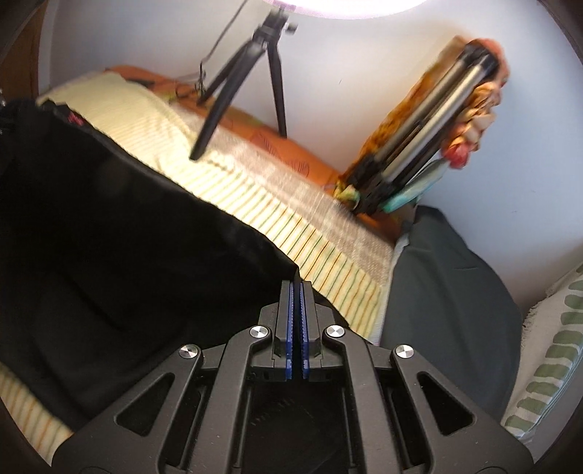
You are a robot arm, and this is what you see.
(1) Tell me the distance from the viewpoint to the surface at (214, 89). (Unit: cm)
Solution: It's about 28.2 cm away.
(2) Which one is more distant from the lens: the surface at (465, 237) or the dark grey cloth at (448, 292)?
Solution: The surface at (465, 237) is more distant.
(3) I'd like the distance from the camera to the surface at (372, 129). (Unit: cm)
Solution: 29.0 cm, roughly.
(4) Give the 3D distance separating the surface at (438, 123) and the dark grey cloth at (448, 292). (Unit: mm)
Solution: It comes to 187 mm.
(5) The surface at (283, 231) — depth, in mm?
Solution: Roughly 228 mm.
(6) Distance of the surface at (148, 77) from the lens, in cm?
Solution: Around 30.5 cm.
